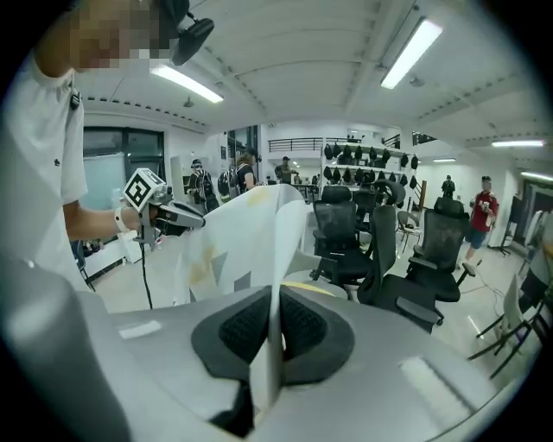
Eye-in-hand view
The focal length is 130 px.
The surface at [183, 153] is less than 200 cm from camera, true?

no

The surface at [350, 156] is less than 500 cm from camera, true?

yes

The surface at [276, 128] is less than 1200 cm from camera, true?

yes

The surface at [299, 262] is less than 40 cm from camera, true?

no

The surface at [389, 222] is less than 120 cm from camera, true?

yes

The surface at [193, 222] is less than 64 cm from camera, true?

yes

